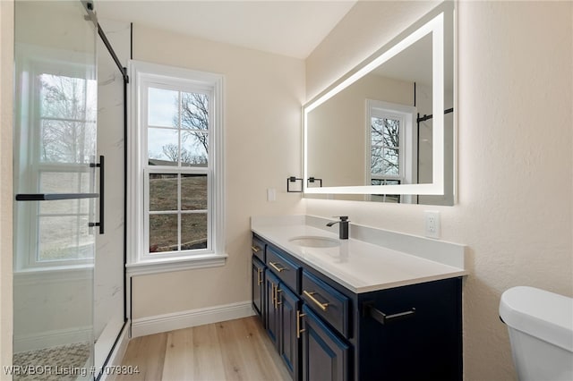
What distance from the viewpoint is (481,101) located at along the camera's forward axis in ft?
3.31

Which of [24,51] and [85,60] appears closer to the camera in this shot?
[24,51]

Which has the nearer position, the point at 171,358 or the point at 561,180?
the point at 561,180

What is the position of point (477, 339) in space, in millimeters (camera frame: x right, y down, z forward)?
(790, 616, 1018)

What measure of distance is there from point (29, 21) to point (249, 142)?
1.50 m

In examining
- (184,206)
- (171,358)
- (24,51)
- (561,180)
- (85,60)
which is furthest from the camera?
(184,206)

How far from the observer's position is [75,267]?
1305mm

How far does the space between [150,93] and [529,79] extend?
242 centimetres

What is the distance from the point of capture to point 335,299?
3.26ft

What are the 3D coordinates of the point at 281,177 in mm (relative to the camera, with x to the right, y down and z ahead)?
(-48, -127, 2416)

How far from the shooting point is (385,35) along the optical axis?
1.50 metres

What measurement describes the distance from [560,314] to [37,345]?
189cm

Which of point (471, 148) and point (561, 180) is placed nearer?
point (561, 180)

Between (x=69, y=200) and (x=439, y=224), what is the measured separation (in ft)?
5.86

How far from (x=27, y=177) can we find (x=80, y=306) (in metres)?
0.75

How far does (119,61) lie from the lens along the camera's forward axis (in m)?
1.91

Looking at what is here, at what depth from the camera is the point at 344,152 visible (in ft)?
6.29

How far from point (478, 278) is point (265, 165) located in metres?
1.78

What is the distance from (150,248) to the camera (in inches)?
82.7

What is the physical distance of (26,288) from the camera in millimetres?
1035

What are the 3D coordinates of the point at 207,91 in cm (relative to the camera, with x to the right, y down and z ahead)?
(-73, -92, 228)

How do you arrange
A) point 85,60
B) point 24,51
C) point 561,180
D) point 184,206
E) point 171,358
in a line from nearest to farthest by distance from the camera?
point 561,180 → point 24,51 → point 85,60 → point 171,358 → point 184,206

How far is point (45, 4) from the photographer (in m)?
1.09
